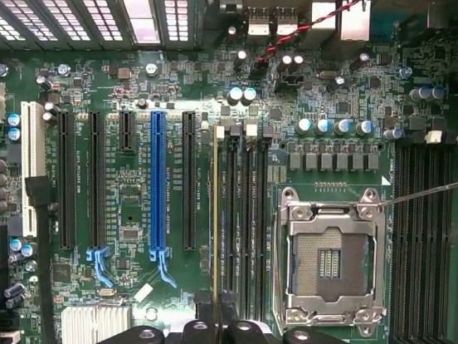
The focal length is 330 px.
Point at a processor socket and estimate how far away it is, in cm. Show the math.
Position in the image: (329, 257)
Endpoints: (328, 324), (330, 201)
Apparent span = √((330 − 328)² + (324 − 201)²) = 123 px
Physical span ≈ 8.3 cm
Depth = focal length × physical span ÷ apparent span = 330 × 8.3 ÷ 123 = 22.3 cm
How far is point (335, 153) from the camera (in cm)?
22.0
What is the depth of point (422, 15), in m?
0.199
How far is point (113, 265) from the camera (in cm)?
22.3
